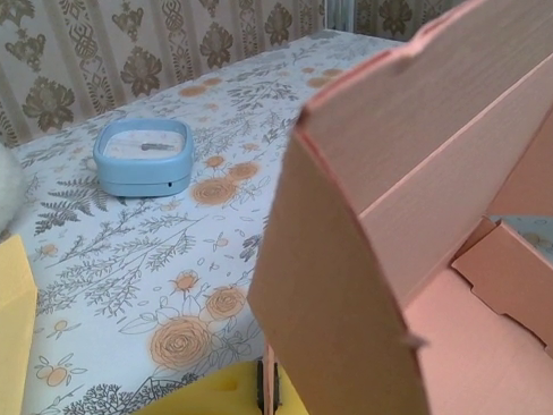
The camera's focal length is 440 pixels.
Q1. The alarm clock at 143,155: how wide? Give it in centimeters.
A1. around 8.8 cm

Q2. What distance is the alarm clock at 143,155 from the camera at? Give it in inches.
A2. around 16.4 in

